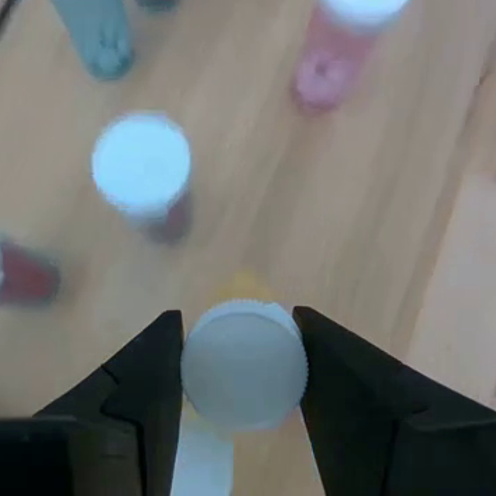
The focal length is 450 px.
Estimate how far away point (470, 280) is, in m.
0.217
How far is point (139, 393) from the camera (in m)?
0.065
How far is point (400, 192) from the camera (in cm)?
17.9
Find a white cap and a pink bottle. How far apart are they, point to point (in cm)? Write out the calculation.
White cap: pixel (242, 352), depth ≈ 9.0 cm
Pink bottle: pixel (343, 44), depth ≈ 14.4 cm
Offset in the image plane ≈ 9.5 cm
Depth offset = 14.4 − 9.0 = 5.4 cm
Distance = √(offset in the image plane² + depth offset²) = √(9.5² + 5.4²) = 10.9 cm
